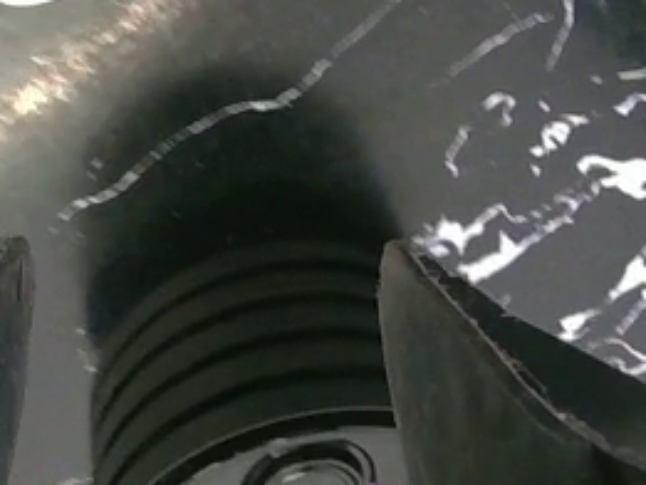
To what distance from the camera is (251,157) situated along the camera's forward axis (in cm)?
21.5

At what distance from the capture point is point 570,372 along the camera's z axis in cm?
9.7

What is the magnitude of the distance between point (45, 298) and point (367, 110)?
0.087m

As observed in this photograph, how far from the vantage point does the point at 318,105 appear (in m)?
0.211

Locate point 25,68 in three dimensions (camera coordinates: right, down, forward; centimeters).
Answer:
(-6.0, -3.5, 18.9)

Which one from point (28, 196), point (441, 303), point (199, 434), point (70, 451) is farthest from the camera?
point (70, 451)

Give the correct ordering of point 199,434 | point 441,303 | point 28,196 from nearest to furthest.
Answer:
1. point 441,303
2. point 199,434
3. point 28,196

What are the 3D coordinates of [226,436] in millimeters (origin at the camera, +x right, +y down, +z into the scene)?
(-18, 35, 180)

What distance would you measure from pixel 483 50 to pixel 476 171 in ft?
0.106

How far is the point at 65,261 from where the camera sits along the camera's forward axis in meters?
0.221

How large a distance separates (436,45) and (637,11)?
1.79 inches

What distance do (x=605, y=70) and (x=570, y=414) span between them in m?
0.154

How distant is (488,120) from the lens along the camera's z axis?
0.224 meters

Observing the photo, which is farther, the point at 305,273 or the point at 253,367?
the point at 305,273

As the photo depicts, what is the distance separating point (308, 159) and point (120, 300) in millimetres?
57

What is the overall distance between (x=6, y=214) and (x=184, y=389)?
5.8 cm

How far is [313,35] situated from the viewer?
20.0 centimetres

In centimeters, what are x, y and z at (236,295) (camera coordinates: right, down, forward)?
(-1.8, 1.1, 20.3)

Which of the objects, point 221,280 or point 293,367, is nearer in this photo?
point 293,367

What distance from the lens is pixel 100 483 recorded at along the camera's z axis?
0.663 feet

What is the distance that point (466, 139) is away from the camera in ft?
0.743

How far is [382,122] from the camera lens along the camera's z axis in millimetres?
218
